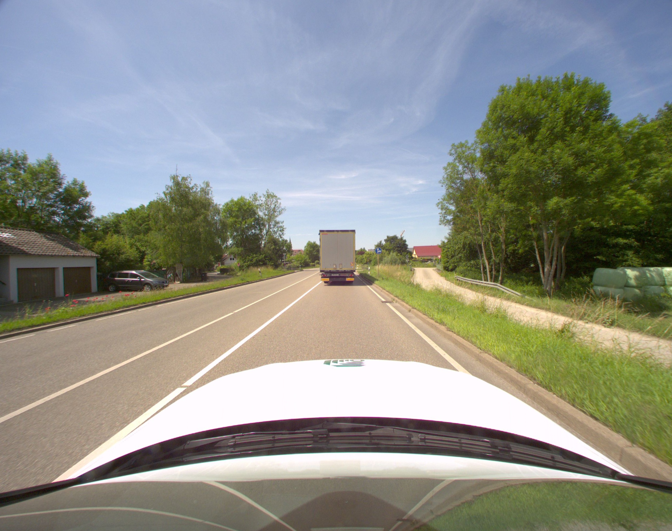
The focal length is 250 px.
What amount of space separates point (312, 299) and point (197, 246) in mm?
24544

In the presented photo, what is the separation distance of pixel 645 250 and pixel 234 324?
3325cm

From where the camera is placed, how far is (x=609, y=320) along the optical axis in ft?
30.2

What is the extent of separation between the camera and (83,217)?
23.4 m

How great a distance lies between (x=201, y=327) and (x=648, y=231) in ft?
114

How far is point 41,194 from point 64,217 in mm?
2417

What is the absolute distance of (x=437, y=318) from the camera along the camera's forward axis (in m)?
6.01

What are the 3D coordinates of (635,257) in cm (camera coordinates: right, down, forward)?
(2559, -59, 2186)

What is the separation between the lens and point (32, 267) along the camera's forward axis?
1636 cm

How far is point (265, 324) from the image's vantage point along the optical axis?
6.42 m

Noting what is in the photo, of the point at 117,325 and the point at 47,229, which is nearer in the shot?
the point at 117,325

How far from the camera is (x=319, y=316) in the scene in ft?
24.2

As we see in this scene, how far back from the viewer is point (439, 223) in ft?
86.5

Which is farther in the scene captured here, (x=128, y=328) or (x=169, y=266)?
(x=169, y=266)

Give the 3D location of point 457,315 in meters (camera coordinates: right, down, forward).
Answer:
(2.81, 1.22, 6.06)

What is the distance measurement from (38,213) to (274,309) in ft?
80.9

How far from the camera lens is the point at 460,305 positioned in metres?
7.74

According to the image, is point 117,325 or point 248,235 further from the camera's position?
point 248,235

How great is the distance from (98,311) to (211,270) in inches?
2529

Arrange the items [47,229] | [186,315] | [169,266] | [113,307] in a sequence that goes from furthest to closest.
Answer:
[169,266] → [47,229] → [113,307] → [186,315]

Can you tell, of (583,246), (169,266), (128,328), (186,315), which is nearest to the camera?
(128,328)

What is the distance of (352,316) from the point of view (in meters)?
7.32

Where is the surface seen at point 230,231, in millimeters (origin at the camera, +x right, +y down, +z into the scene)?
(-18632, -5471, 42313)
